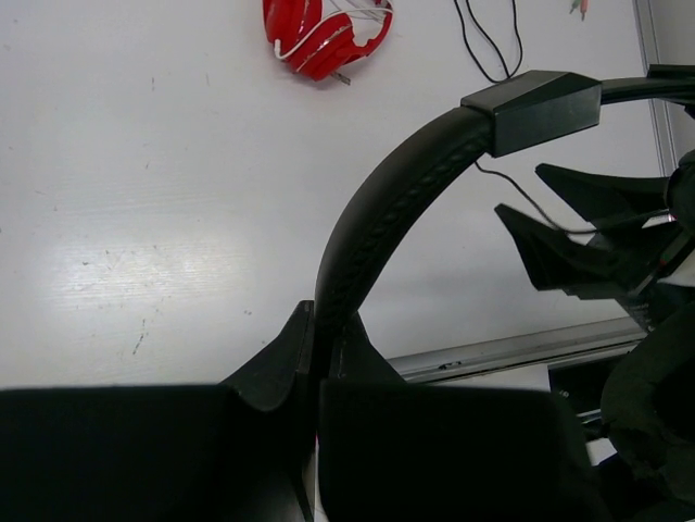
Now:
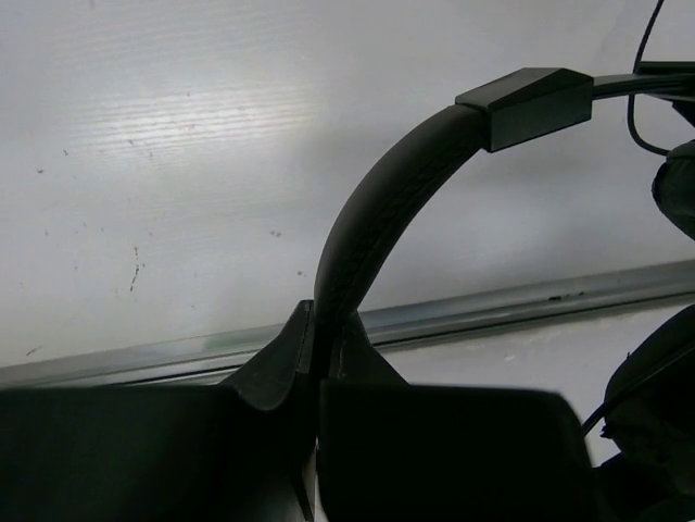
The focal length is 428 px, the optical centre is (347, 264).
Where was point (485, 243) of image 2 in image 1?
[390, 321]
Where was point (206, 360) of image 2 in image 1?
hidden
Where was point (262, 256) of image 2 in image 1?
[237, 328]
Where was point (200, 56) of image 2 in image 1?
[209, 198]
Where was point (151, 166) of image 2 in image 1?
[166, 263]
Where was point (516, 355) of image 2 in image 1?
hidden
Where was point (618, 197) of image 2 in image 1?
[469, 292]
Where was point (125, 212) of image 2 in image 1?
[141, 294]
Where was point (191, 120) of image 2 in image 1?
[198, 235]
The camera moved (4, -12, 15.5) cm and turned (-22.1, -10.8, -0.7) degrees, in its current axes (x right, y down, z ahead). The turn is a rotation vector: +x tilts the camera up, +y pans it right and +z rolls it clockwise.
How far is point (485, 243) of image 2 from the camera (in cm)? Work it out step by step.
Same point in image 1: (390, 321)
Lens distortion: small
Corrected for the turn = (390, 321) rotated by (22.1, 10.8, 0.7) degrees = (478, 153)
Disparity in y = 153 − 243 = -90 px
Pixels from centre = 153 − 264 = -111 px
Depth = (focal length × move down − pixels from centre × move ahead) / disparity = (428 × (-12) − (-111) × 15.5) / (-90) = (-5136 − (-1720.5)) / (-90) = -3415.5 / (-90) = 38.0 cm
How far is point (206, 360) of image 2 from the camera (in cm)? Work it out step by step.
Same point in image 1: hidden, so can't triangulate
Estimated depth ≈ 39.5 cm
